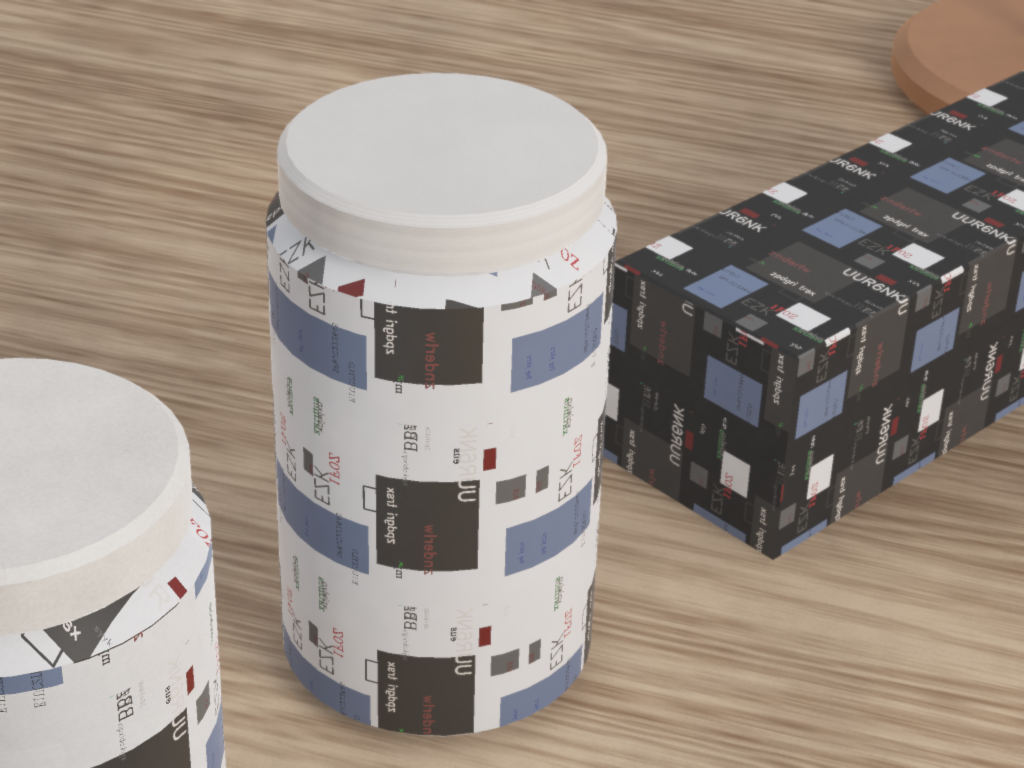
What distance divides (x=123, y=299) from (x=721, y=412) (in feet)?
0.73

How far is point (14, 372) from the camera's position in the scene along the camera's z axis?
16.71 inches

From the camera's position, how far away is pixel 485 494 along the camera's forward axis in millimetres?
485

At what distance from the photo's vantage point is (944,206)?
2.063ft

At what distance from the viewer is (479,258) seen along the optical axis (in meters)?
0.45

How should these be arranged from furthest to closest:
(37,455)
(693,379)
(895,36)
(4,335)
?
(895,36) > (4,335) > (693,379) > (37,455)

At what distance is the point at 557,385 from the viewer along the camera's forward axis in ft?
1.57

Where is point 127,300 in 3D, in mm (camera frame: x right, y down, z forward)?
(-127, -28, 702)

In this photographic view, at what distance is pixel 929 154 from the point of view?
2.155ft

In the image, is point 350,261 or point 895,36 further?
point 895,36

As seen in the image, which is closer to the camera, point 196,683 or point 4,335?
point 196,683

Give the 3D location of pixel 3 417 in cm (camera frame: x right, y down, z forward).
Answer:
(-9.8, 0.6, 41.1)

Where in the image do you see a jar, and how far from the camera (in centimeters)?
[439, 397], 46.8 centimeters

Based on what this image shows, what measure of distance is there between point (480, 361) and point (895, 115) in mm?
414

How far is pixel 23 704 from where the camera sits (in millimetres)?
383

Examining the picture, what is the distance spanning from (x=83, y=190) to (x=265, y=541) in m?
0.22

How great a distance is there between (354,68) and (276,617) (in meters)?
0.34

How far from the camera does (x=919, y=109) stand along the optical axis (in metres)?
0.84
